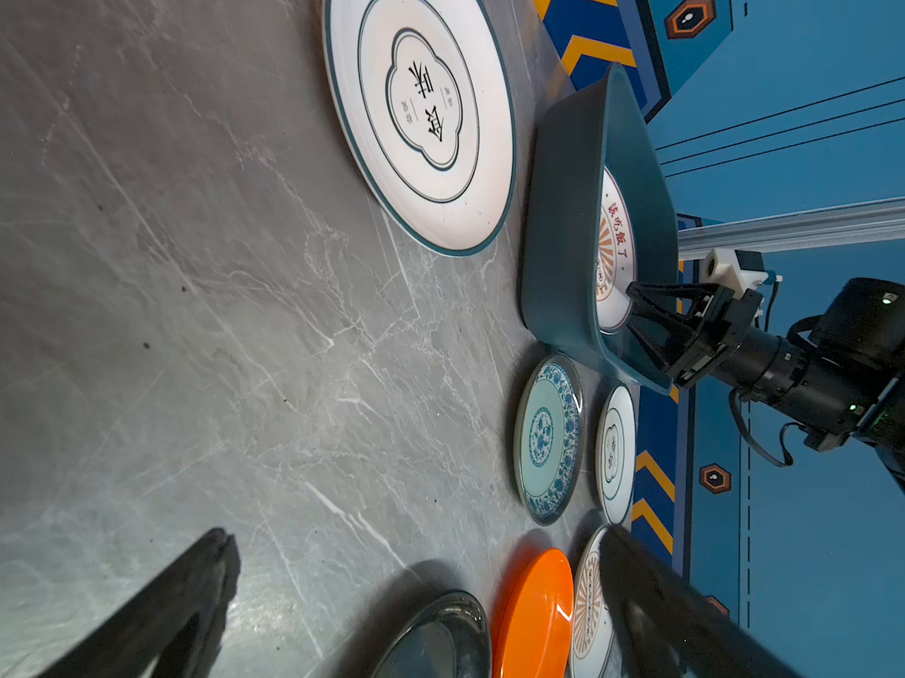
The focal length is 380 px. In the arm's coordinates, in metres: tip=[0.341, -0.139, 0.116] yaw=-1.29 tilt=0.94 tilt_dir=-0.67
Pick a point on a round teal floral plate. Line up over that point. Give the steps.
Round teal floral plate: pixel (550, 411)
Where the gripper would land: (233, 464)
Gap right in the picture ≈ 0.316 m
Gap up in the picture ≈ -0.019 m (measured in the arm's xy plane; from this camera angle, the point appears above the landing spot)
Picture right, in the arm's axes = (cos(yaw), sin(yaw)) = (cos(-1.29), sin(-1.29)) = (0.277, -0.961)
Picture up, in the arm's axes = (-sin(yaw), cos(yaw)) = (0.961, 0.277)
Move = gap right × picture right + gap up × picture up = 0.316 × (0.277, -0.961) + (-0.019) × (0.961, 0.277) = (0.069, -0.309) m
Target = tip + move = (0.341, -0.139) + (0.069, -0.309) = (0.410, -0.448) m
Distance to move = √(0.069² + (-0.309)²) = 0.317 m
Lined up already (within 0.02 m)? 0.317 ≥ 0.02, so no
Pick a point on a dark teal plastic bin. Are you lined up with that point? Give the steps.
Dark teal plastic bin: pixel (591, 130)
Where the gripper would land: (233, 464)
Gap right in the picture ≈ 0.253 m
Gap up in the picture ≈ 0.209 m
Picture right, in the arm's axes = (cos(yaw), sin(yaw)) = (cos(-1.29), sin(-1.29)) = (0.277, -0.961)
Picture up, in the arm's axes = (-sin(yaw), cos(yaw)) = (0.961, 0.277)
Move = gap right × picture right + gap up × picture up = 0.253 × (0.277, -0.961) + 0.209 × (0.961, 0.277) = (0.271, -0.185) m
Target = tip + move = (0.341, -0.139) + (0.271, -0.185) = (0.612, -0.324) m
Distance to move = √(0.271² + (-0.185)²) = 0.328 m
Lined up (within 0.02 m)? 0.328 ≥ 0.02, so no
